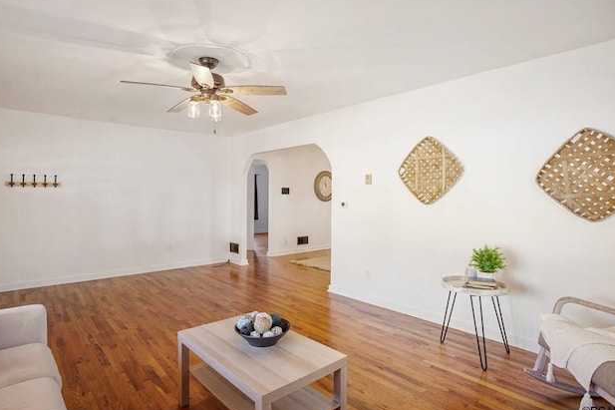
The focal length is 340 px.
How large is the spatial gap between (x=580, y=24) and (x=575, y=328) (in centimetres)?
202

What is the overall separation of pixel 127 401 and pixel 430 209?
10.3 feet

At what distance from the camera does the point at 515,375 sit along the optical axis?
254 cm

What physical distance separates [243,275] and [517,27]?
190 inches

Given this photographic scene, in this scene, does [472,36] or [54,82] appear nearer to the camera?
[472,36]

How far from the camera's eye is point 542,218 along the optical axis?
2905 millimetres

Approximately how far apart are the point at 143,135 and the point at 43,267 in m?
2.51

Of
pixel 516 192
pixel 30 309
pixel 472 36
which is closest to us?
pixel 30 309

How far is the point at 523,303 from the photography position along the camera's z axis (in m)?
3.00

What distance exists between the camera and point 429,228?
368 centimetres

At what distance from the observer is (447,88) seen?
3499mm

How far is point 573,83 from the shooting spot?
275 cm

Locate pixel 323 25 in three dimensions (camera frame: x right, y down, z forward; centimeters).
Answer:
(11, -124, 236)

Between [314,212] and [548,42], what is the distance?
6105 millimetres

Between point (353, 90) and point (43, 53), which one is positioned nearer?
point (43, 53)

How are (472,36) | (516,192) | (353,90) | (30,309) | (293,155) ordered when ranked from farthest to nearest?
(293,155), (353,90), (516,192), (472,36), (30,309)

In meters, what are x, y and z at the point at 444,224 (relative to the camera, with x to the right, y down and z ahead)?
(1.42, 0.21, 3.56)

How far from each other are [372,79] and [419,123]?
2.47 feet

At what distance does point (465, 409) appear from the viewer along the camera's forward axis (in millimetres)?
2125

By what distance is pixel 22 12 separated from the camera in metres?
2.19

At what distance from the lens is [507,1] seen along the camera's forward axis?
2.07 meters

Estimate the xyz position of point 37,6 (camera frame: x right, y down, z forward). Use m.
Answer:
(-1.69, -1.24, 2.12)

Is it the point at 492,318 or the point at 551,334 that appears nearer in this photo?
the point at 551,334
